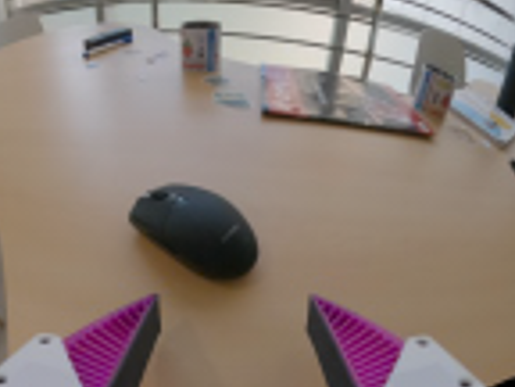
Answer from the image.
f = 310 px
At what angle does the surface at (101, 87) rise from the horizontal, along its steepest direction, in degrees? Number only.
0
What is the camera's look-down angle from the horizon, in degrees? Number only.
42
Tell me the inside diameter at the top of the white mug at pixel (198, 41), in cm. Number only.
6
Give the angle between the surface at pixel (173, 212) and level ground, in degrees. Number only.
25
